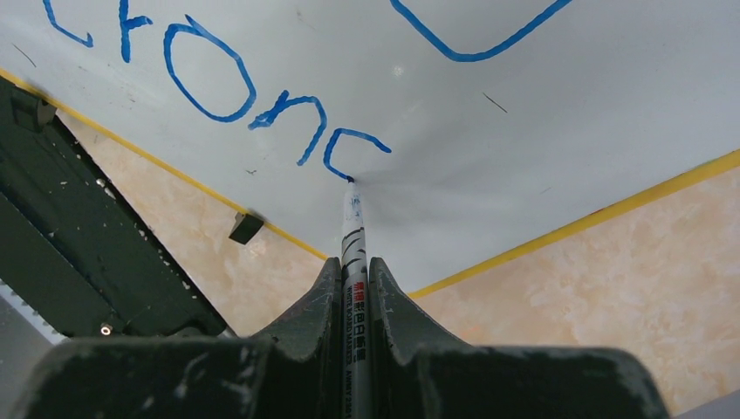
Looking down the gripper's axis, the fingertips are behind the whiteboard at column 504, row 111 by 3.0 cm.
Laterally, the whiteboard lies away from the gripper tips by 5.1 cm right.
In this image, the depth of the marker is roughly 9.4 cm.
